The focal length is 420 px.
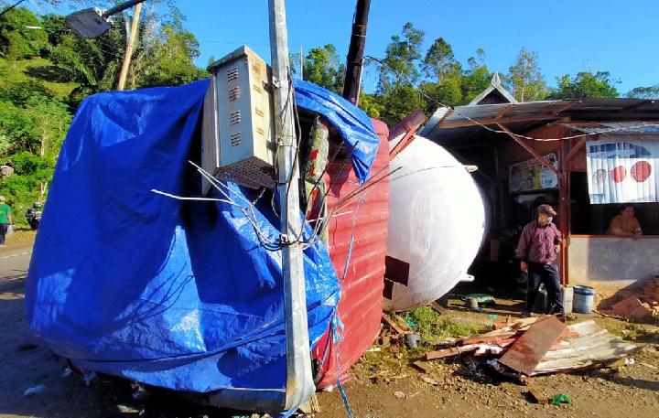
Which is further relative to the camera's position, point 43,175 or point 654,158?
point 43,175

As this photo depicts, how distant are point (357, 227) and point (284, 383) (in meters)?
1.71

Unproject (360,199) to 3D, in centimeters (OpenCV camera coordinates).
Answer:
(30, -9, 405)

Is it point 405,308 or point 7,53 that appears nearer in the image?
point 405,308

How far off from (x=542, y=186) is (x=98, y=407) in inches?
347

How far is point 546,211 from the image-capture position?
662cm

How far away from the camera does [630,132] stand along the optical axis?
778 cm

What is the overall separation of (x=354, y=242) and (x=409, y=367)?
175 cm

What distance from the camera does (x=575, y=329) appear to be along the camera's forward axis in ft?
18.2

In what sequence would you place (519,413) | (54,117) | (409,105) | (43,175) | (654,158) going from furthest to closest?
(409,105)
(54,117)
(43,175)
(654,158)
(519,413)

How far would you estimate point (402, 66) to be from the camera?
34250 millimetres

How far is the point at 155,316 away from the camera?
2811mm

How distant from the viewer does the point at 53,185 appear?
365 centimetres

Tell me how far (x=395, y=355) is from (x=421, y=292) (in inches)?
46.3

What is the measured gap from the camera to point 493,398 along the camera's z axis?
13.3 ft

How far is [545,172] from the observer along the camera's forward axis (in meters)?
8.83

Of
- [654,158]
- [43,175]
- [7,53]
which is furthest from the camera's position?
[7,53]

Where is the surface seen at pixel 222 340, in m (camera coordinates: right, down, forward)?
(-0.73, 0.90, 2.85)

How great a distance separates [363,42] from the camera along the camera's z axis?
6.78 m

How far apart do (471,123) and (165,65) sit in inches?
1050

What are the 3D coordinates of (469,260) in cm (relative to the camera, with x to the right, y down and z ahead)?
(212, 78, 632)

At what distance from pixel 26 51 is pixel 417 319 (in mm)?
45661
